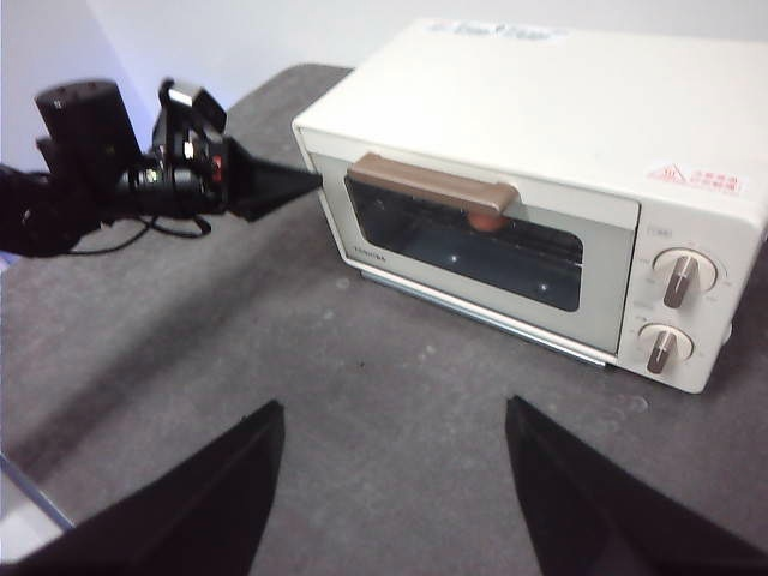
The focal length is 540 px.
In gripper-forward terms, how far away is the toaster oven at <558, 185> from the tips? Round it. roughly 25 centimeters
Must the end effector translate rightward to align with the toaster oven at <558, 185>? yep
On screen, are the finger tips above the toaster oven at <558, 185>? nope
